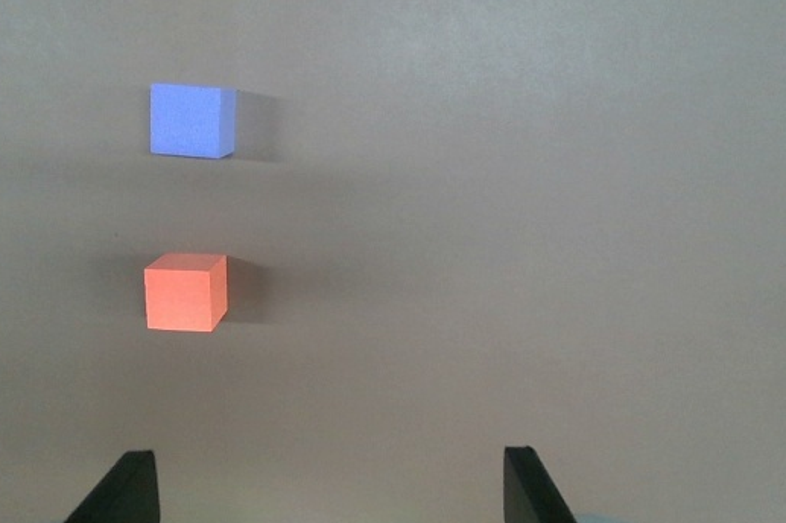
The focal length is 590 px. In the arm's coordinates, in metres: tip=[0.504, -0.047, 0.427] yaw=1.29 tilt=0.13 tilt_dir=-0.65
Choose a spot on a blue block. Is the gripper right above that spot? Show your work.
Blue block: pixel (192, 119)
Where the gripper would land: (375, 202)
Error right in the picture ≈ -0.152 m
Error up in the picture ≈ 0.084 m
Picture right, in the arm's axes = (cos(yaw), sin(yaw)) = (cos(1.29), sin(1.29)) = (0.277, 0.961)
Picture up, in the arm's axes = (-sin(yaw), cos(yaw)) = (-0.961, 0.277)
Move = error right × picture right + error up × picture up = -0.152 × (0.277, 0.961) + 0.084 × (-0.961, 0.277) = (-0.123, -0.123) m
Goal = tip + move = (0.504, -0.047) + (-0.123, -0.123) = (0.381, -0.170) m
Distance to move = √((-0.123)² + (-0.123)²) = 0.174 m
Lined up (within 0.02 m)? 0.174 ≥ 0.02, so no
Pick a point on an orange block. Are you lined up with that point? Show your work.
Orange block: pixel (186, 286)
Where the gripper would land: (375, 202)
Error right in the picture ≈ -0.172 m
Error up in the picture ≈ -0.066 m
Picture right, in the arm's axes = (cos(yaw), sin(yaw)) = (cos(1.29), sin(1.29)) = (0.277, 0.961)
Picture up, in the arm's axes = (-sin(yaw), cos(yaw)) = (-0.961, 0.277)
Move = error right × picture right + error up × picture up = -0.172 × (0.277, 0.961) + (-0.066) × (-0.961, 0.277) = (0.016, -0.184) m
Goal = tip + move = (0.504, -0.047) + (0.016, -0.184) = (0.520, -0.231) m
Distance to move = √(0.016² + (-0.184)²) = 0.185 m
Lined up (within 0.02 m)? 0.185 ≥ 0.02, so no
